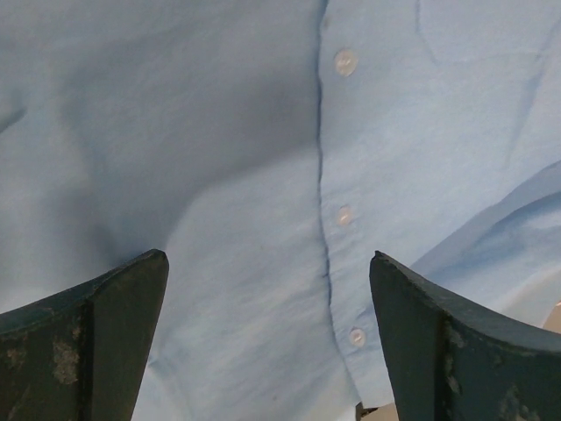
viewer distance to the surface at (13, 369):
6.4 cm
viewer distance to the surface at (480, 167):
24.7 cm
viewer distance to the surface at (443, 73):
20.5 cm
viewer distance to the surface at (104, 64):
12.2 cm
